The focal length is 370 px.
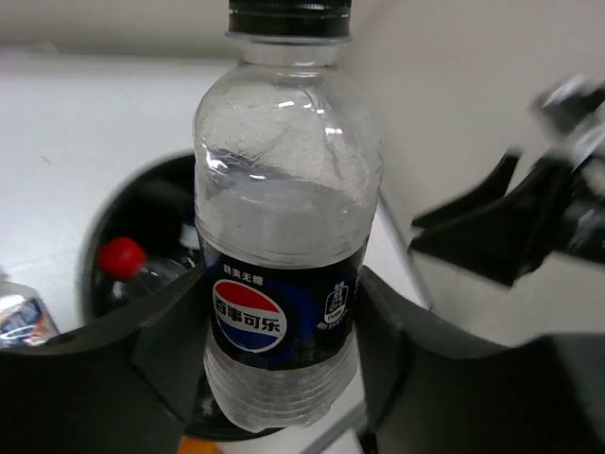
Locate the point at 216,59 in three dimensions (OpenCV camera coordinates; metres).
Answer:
(-0.154, -0.337, 0.726)

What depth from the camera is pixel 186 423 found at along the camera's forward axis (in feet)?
0.364

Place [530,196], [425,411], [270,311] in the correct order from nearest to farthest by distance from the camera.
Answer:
1. [425,411]
2. [270,311]
3. [530,196]

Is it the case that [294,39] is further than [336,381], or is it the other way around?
[336,381]

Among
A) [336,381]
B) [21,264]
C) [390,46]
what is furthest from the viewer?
[390,46]

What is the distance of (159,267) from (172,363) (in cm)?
23.4

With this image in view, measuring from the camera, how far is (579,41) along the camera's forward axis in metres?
0.577

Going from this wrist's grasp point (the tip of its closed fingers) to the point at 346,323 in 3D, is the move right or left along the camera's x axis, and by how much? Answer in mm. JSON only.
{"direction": "right", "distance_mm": 23}

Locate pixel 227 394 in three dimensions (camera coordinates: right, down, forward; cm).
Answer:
(-2.5, 6.0, 13.5)

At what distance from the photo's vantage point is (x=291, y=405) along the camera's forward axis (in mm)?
131

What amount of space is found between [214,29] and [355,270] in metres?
0.702

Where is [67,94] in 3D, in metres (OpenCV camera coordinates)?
(-0.331, -0.198, 0.534)

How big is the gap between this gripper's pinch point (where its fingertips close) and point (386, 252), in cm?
67.6

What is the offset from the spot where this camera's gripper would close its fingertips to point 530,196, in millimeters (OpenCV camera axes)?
(167, -40, 102)

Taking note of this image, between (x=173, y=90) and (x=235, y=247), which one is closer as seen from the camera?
(x=235, y=247)

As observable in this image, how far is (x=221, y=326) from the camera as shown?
0.123 metres

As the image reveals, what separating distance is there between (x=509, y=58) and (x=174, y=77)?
595 mm

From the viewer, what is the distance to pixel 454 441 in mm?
60

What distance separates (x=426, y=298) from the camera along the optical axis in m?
0.857

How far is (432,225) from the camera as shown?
0.372 meters

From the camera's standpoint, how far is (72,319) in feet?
1.472

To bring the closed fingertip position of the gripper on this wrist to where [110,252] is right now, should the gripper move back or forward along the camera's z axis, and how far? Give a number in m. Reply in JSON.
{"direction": "forward", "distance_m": 0.123}

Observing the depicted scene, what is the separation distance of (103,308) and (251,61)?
9.22 inches

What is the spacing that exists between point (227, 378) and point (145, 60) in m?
0.642

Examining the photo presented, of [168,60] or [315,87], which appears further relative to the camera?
[168,60]

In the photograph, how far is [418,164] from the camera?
84.3 cm

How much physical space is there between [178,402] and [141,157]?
1.740 ft
